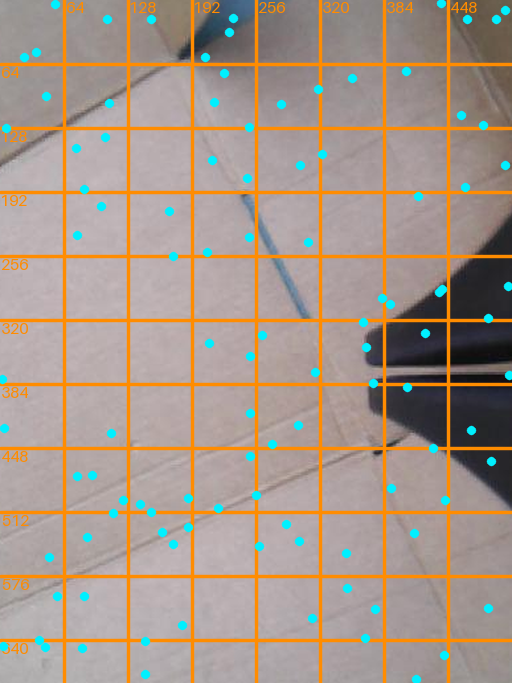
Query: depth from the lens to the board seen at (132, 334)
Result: 27.7 cm
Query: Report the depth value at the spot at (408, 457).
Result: 25.9 cm
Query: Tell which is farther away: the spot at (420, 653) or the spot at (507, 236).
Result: the spot at (420, 653)
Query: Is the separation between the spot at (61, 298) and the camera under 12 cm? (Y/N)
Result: N
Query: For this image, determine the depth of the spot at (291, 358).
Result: 26.8 cm
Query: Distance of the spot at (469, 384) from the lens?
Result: 8.9 cm
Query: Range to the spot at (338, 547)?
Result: 26.3 cm
